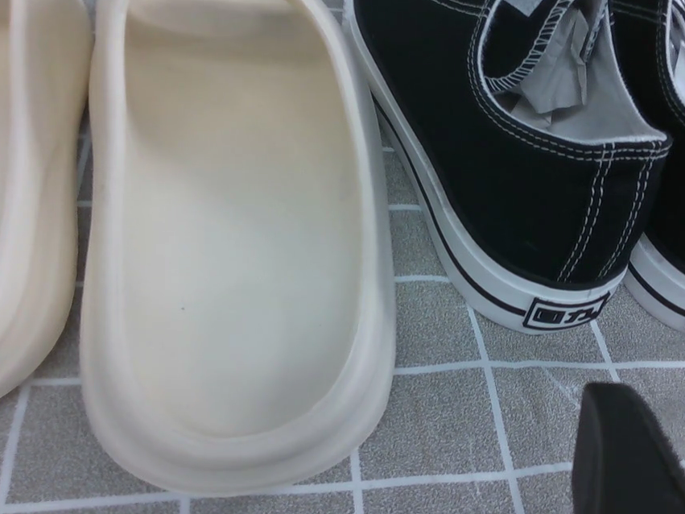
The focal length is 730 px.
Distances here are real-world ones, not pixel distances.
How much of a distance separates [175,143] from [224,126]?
0.021 metres

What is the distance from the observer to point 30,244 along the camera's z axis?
0.235 m

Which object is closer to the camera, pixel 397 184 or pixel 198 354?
pixel 198 354

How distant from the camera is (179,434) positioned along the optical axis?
0.202 metres

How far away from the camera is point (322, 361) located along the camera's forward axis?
0.771 feet

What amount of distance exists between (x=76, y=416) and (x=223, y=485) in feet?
0.191

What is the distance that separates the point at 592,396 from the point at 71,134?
0.231m

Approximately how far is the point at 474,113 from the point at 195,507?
15.6 cm

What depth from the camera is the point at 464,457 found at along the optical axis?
0.770ft

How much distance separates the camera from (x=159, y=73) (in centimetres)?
28.9

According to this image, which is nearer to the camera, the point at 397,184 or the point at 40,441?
the point at 40,441

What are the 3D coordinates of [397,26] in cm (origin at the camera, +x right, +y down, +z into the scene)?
(2.3, -9.9, 31.0)

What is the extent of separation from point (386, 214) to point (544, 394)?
0.088m

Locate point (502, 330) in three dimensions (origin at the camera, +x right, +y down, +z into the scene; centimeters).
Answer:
(6.1, 2.8, 27.2)

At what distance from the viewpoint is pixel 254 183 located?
10.97 inches

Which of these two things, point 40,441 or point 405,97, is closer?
point 40,441

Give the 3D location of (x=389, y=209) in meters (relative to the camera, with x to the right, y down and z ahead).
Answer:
(0.019, -0.020, 0.303)

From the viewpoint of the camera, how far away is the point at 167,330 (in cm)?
24.0

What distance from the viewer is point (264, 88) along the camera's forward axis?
0.971ft

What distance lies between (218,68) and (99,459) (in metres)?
0.155

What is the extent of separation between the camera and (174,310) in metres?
0.245
